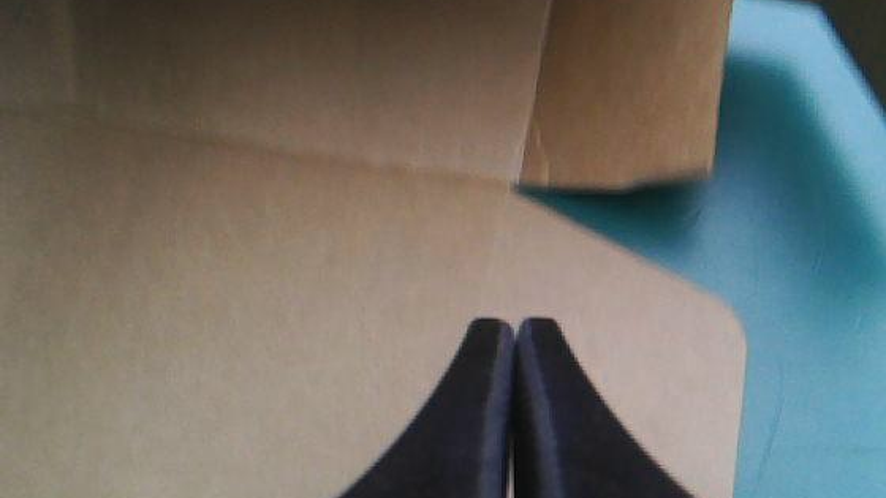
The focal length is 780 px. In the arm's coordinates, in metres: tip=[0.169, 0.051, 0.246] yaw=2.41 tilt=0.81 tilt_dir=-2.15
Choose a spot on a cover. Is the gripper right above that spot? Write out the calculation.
Cover: pixel (633, 348)
Spot straight below the gripper: (574, 461)
Gap right in the image ≈ 0.022 m
Gap up in the image ≈ 0.037 m
Image right, in the arm's axes = (cos(yaw), sin(yaw)) = (cos(2.41), sin(2.41)) = (-0.744, 0.668)
Image up, in the arm's axes = (-sin(yaw), cos(yaw)) = (-0.668, -0.744)
Move = gap right × image right + gap up × image up = 0.022 × (-0.744, 0.668) + 0.037 × (-0.668, -0.744) = (-0.041, -0.013) m
New position = tip + move = (0.169, 0.051) + (-0.041, -0.013) = (0.128, 0.038) m
Length of the move = √((-0.041)² + (-0.013)²) = 0.043 m
Lined up (within 0.02 m)? 0.043 ≥ 0.02, so no
